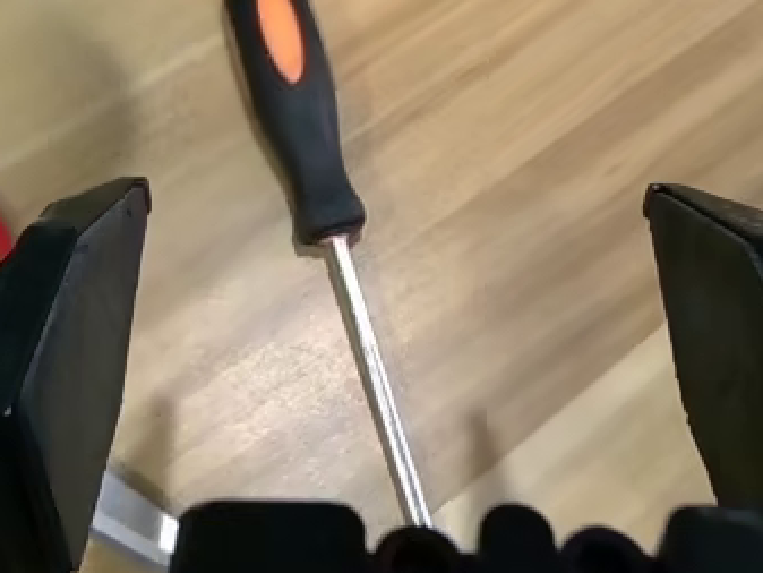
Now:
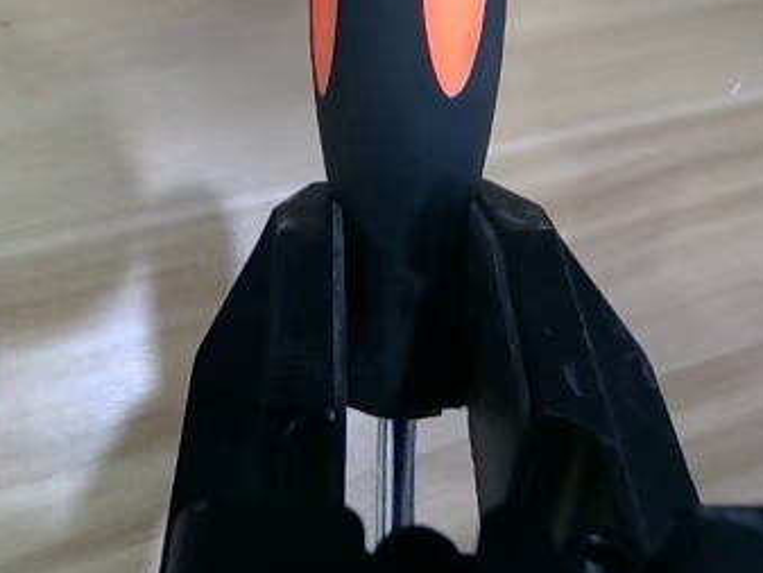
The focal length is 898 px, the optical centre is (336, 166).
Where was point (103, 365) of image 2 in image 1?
hidden
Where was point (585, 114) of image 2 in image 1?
out of view
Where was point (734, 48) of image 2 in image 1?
out of view
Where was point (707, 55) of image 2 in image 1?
out of view
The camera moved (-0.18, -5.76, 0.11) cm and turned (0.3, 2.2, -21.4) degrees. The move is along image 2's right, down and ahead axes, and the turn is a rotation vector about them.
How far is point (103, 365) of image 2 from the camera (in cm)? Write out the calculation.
In image 1: hidden, so can't triangulate
Estimated depth: about 23.5 cm
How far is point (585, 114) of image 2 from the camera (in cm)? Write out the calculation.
In image 1: out of view, so can't triangulate
Estimated depth: about 29.5 cm
